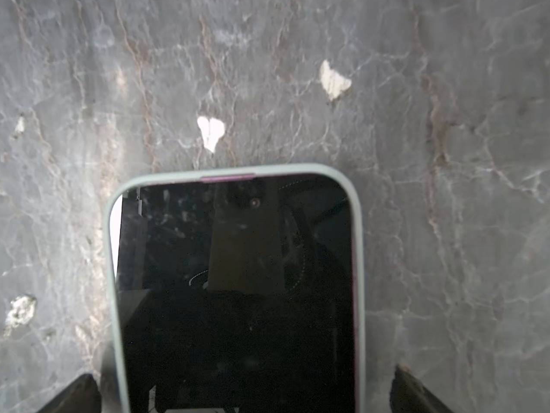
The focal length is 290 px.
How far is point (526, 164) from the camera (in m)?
0.096
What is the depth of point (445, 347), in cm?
10.2
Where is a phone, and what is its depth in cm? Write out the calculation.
Pixel: (236, 280)
Opposite edges: (113, 334), (363, 327)
Span in the image = sqrt((363 - 113)**2 + (334 - 327)**2) = 250 px
True span ~ 8.3 cm
Depth = focal length * true span / span in the image = 290 * 8.3 / 250 = 9.6 cm
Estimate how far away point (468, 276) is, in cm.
9.9
